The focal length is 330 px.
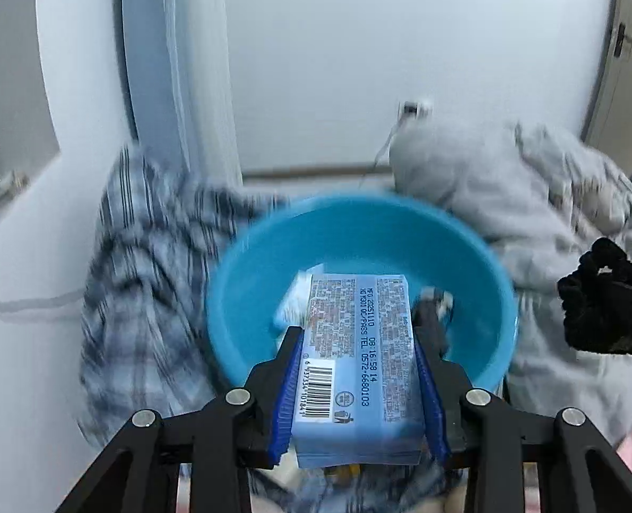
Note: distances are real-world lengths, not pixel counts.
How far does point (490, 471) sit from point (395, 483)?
0.29 m

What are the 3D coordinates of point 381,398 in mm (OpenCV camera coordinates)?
(19, 43, 90)

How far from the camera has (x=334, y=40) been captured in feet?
3.72

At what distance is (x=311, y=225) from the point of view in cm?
46.3

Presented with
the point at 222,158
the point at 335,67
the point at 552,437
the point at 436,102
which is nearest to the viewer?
the point at 552,437

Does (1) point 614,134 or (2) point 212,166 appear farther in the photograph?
(1) point 614,134

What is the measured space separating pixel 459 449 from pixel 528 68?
1.82 m

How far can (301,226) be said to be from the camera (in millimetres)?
457

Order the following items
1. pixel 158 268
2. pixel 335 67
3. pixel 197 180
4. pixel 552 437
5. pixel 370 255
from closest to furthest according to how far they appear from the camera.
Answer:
1. pixel 552 437
2. pixel 158 268
3. pixel 370 255
4. pixel 197 180
5. pixel 335 67

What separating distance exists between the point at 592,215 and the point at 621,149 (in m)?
1.75

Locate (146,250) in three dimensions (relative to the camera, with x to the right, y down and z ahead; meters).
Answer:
(-0.238, -0.007, 0.411)

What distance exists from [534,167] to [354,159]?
1112mm

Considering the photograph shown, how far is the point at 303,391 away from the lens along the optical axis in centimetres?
9.6

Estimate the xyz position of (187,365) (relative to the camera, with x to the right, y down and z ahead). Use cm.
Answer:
(-14.8, 12.2, 33.5)

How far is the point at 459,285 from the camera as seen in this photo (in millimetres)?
405

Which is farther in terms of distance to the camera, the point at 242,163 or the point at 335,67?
the point at 242,163

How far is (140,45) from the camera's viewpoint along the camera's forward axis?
1.934ft

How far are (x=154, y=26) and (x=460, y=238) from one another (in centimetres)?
80.8

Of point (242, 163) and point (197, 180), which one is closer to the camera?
point (197, 180)

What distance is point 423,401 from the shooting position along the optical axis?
8.7cm

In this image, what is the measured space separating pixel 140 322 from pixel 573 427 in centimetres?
38.2

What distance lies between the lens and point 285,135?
1427mm

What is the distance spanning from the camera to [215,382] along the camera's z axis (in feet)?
1.12
